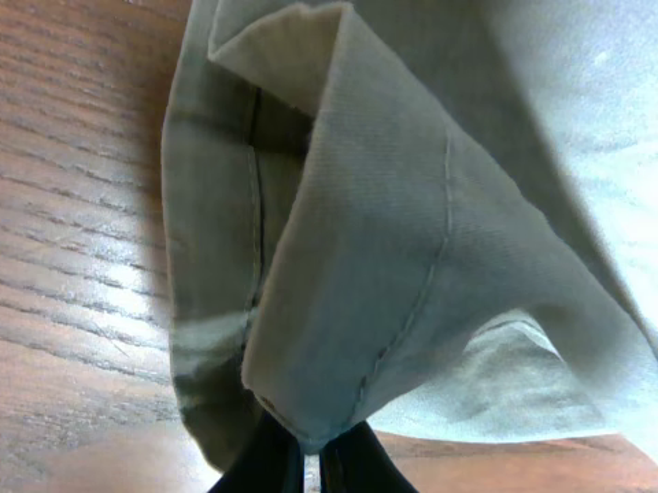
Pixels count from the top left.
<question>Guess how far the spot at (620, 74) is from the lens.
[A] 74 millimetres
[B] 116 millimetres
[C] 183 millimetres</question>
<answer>B</answer>
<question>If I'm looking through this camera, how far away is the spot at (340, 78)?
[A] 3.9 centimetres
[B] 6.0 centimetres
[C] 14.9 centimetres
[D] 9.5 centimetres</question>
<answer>D</answer>
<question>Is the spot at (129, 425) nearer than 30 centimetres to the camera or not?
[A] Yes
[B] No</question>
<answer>A</answer>
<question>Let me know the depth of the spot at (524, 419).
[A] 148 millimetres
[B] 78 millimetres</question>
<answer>A</answer>
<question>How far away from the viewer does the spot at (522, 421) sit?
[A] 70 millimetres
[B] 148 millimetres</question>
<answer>B</answer>
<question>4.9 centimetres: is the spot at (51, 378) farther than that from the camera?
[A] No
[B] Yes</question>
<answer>B</answer>
